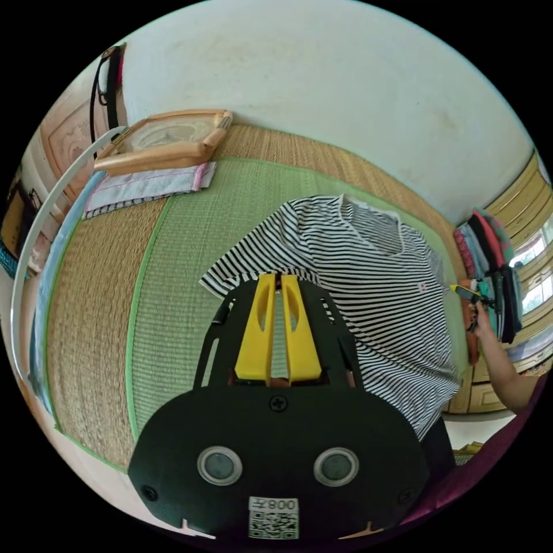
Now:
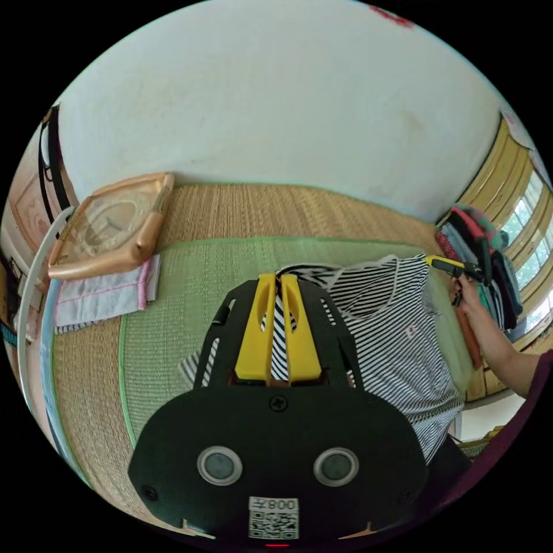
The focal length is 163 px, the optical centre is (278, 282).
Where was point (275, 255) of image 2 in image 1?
[315, 183]
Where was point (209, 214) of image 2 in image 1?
[262, 146]
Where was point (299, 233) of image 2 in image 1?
[336, 177]
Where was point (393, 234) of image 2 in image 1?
[415, 210]
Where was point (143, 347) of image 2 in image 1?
[185, 221]
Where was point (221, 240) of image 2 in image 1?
[271, 163]
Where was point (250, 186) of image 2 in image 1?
[297, 137]
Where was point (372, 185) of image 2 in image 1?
[403, 166]
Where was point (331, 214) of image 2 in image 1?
[364, 175]
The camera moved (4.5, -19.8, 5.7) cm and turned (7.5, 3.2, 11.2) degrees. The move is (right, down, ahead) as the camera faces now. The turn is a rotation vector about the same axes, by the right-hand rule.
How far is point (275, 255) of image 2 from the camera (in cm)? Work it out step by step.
Match in image 1: (315, 183)
Lens distortion: too large to triangulate
Estimated depth ≈ 46.5 cm
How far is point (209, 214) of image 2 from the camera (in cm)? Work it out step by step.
Match in image 1: (262, 146)
Lens distortion: too large to triangulate
Estimated depth ≈ 48.9 cm
